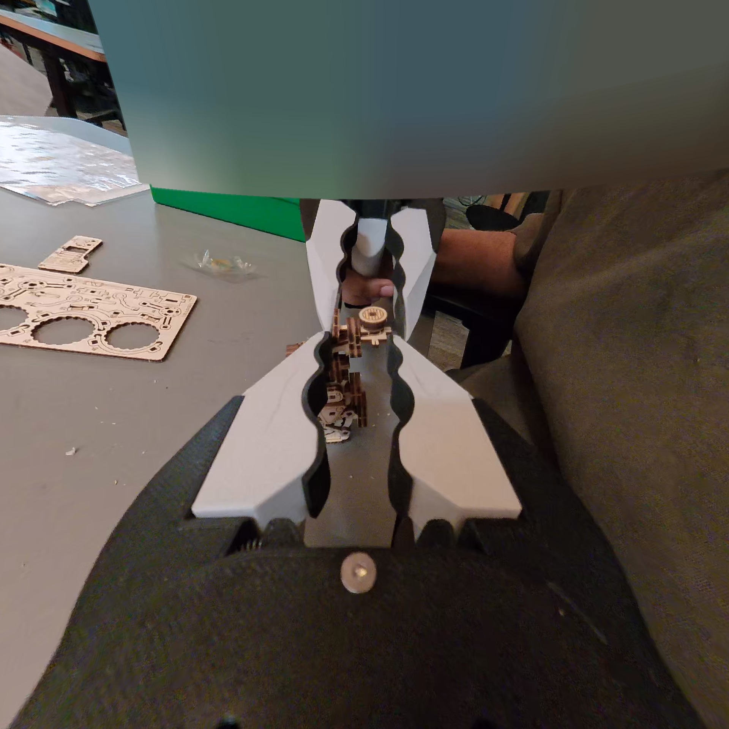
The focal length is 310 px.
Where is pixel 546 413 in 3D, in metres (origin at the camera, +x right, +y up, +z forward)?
(0.112, -0.030, 0.189)

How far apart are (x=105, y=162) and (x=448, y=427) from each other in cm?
64.7

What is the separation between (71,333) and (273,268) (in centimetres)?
20.3

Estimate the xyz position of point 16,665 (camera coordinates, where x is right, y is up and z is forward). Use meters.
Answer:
(-0.126, -0.109, 0.111)

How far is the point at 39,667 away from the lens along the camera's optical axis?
11.2 cm

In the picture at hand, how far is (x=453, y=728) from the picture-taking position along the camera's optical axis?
3.7 centimetres

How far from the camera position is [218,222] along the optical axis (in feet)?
1.384

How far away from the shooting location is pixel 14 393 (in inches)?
7.07

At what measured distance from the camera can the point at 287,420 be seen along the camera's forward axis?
85mm

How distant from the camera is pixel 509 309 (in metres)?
0.390

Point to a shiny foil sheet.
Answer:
(59, 165)

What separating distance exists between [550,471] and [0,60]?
291.5cm

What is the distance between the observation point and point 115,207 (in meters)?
0.373

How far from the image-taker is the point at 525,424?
209 millimetres

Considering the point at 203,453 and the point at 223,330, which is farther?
the point at 223,330

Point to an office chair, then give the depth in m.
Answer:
[489,215], 2.029 m

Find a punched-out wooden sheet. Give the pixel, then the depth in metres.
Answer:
[90,315], 0.236 metres

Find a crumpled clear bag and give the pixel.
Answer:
[219,262]

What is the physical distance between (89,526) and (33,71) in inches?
109.77

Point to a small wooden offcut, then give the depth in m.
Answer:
[71, 254], 0.282 m

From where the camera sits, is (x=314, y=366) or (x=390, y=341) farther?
(x=390, y=341)

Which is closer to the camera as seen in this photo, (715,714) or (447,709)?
(447,709)

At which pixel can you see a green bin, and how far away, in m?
(229, 213), 0.419 m
